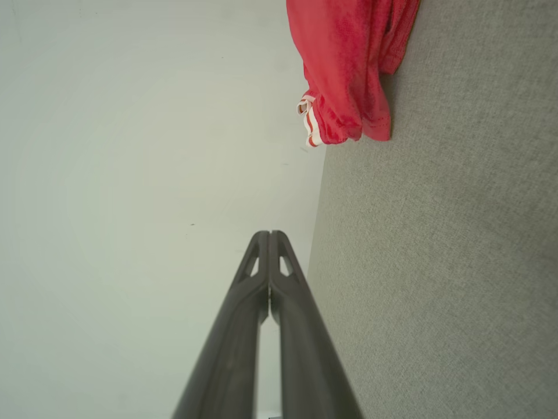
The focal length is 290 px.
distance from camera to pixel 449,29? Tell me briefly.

15.8cm from the camera.

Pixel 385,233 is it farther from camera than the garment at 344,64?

Yep

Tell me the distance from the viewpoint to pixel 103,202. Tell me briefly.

Depth: 58.6cm.

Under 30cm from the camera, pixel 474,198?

Yep

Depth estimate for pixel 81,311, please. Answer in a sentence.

Its depth is about 70.8cm.

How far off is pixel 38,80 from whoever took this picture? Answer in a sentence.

I'd say 47.3cm.

